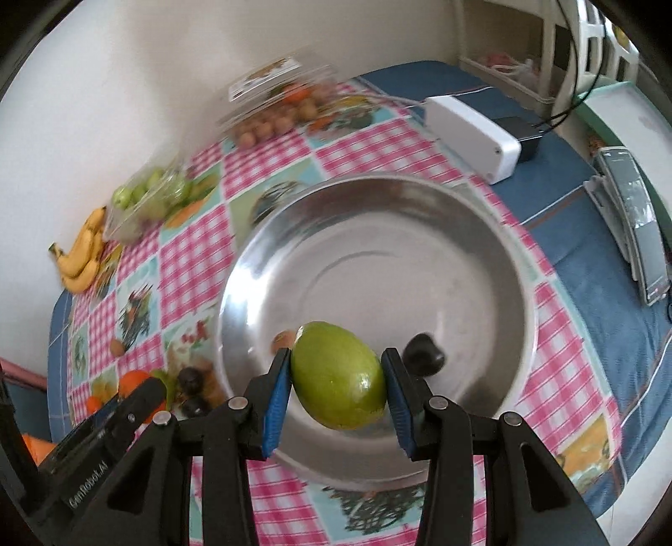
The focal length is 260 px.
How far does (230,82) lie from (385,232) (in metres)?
0.359

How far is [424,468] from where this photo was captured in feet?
0.375

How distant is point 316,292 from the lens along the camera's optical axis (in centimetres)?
21.0

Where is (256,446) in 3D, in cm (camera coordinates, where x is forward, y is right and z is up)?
(6.1, -2.2, -4.5)

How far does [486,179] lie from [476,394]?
193 millimetres

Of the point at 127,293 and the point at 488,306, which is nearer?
the point at 488,306

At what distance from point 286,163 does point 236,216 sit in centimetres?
8.7

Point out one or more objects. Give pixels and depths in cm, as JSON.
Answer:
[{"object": "bowl", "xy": [378, 219], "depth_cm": 21.3}, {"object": "green mango", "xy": [338, 393], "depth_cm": 9.4}, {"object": "dark fruit", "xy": [423, 355], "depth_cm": 14.9}, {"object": "white box", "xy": [471, 132], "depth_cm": 18.6}]

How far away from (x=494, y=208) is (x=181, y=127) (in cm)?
48.2

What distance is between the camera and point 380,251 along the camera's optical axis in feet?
0.680

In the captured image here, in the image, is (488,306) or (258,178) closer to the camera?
(488,306)

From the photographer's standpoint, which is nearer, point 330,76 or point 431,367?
point 431,367

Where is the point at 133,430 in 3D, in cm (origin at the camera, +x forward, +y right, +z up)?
(9.9, -11.8, -8.3)

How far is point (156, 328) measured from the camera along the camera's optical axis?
0.822 ft

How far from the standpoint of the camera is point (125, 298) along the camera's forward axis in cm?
29.2

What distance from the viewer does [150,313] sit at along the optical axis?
26.3cm

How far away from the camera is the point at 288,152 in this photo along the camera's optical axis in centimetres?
28.6

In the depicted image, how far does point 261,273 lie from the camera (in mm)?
216
